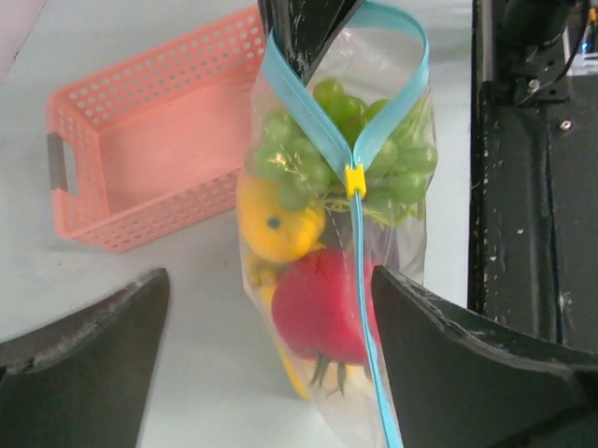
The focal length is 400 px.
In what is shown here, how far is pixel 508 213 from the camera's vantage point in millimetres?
407

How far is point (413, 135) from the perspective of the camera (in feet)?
0.679

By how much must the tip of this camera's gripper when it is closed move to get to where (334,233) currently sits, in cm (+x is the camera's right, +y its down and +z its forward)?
(2.9, -1.4, 6.3)

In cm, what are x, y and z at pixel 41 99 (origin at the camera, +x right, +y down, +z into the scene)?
(-40.0, -19.4, 59.7)

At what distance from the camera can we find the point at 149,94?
0.522 meters

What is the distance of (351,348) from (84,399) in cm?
15.4

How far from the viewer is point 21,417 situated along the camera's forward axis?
5.9 centimetres

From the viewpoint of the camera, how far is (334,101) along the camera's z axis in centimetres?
19.8

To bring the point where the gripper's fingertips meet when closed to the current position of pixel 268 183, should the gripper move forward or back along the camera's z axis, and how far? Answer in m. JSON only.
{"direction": "forward", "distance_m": 0.063}

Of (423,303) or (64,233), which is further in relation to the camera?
(64,233)

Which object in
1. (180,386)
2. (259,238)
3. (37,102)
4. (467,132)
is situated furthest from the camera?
(37,102)

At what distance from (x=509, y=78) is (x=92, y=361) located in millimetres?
508

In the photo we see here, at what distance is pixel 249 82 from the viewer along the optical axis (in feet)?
1.746

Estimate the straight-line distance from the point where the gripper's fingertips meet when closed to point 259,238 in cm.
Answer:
8.2

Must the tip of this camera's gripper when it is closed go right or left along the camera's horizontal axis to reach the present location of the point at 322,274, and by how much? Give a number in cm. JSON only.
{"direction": "right", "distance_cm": 2.3}

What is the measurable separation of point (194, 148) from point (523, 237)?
37.9cm

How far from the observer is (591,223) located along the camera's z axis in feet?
1.274

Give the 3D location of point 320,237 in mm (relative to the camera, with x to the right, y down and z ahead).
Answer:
(11, 7, 223)

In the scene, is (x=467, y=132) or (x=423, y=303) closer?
(x=423, y=303)

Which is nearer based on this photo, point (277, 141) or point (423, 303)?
point (423, 303)

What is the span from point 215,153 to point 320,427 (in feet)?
1.072

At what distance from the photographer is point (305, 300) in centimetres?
22.0

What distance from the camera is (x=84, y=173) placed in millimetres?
472

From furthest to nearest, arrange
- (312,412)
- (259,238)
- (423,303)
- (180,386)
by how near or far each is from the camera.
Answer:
(180,386) > (312,412) > (259,238) > (423,303)

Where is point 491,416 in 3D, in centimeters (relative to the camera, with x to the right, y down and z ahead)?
(3.3, 3.3, 7.0)

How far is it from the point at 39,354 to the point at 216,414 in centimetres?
34.7

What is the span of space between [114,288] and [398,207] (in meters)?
0.361
